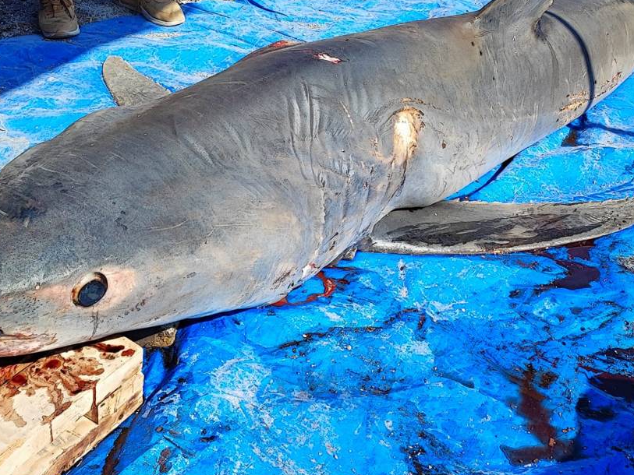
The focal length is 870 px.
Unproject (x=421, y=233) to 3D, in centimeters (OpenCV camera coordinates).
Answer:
(36, -2, 301)

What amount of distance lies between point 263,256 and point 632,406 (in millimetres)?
1147

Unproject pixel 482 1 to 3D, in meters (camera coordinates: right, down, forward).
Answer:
(1.00, -1.42, 5.14)

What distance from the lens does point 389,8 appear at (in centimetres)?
496

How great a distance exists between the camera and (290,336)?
2.67m

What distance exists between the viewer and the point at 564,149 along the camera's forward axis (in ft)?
12.6

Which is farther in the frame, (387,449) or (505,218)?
(505,218)

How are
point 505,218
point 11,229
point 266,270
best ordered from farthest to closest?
point 505,218, point 266,270, point 11,229

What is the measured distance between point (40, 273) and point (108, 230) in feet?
0.68

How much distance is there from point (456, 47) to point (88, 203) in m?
1.69

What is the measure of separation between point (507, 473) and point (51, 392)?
118cm

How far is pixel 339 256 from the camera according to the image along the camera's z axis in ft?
9.40

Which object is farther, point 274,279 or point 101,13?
point 101,13

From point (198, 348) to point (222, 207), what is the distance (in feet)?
1.49

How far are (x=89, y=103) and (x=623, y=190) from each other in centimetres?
232

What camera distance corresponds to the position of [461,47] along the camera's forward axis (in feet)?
10.7

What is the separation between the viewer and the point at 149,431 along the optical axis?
232 cm

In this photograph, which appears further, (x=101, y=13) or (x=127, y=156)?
(x=101, y=13)

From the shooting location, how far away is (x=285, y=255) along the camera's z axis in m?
2.57

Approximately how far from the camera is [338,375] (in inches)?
101

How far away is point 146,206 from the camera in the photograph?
2.24 meters

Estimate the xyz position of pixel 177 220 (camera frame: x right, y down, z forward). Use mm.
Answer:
(-366, -45, 2280)

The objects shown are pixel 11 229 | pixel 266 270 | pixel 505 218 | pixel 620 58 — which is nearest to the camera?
pixel 11 229
